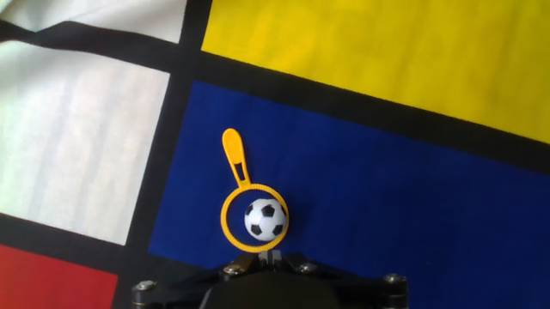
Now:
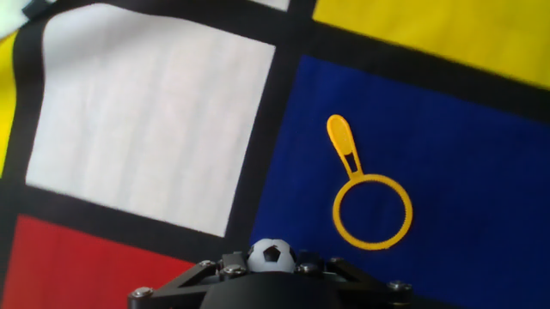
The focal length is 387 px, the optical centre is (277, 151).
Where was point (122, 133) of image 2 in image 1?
[34, 152]
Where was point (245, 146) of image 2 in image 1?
[145, 161]
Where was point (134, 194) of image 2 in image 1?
[44, 207]
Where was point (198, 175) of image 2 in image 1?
[103, 188]
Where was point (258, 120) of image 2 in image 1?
[156, 137]
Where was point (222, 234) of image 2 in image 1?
[123, 243]
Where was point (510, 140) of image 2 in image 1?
[374, 150]
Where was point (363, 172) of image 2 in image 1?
[250, 182]
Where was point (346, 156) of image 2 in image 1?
[236, 165]
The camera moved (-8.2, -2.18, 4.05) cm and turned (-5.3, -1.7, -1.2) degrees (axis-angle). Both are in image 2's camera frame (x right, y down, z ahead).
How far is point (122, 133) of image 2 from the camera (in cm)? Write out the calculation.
Same point in image 1: (34, 152)
Lens distortion: small
Without the rotation = (34, 152) rotated by (5.3, 1.7, 1.2) degrees = (49, 111)
Shift in x = 49 - 122 = -73 px
Pixels from centre = 49 - 277 = -228 px
Depth = (focal length × move right - pixels from centre × move ahead) / shift = (387 × (-8.2) - (-228) × 4.05) / (-73) = (-3173.4 - (-923.4)) / (-73) = -2250 / (-73) = 30.8 cm
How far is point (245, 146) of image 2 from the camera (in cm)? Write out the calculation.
Same point in image 1: (145, 161)
Lens distortion: small
Without the rotation = (145, 161) rotated by (5.3, 1.7, 1.2) degrees = (158, 123)
Shift in x = 158 - 245 = -87 px
Pixels from centre = 158 - 277 = -119 px
Depth = (focal length × move right - pixels from centre × move ahead) / shift = (387 × (-8.2) - (-119) × 4.05) / (-87) = (-3173.4 - (-481.95)) / (-87) = -2691.45 / (-87) = 30.9 cm
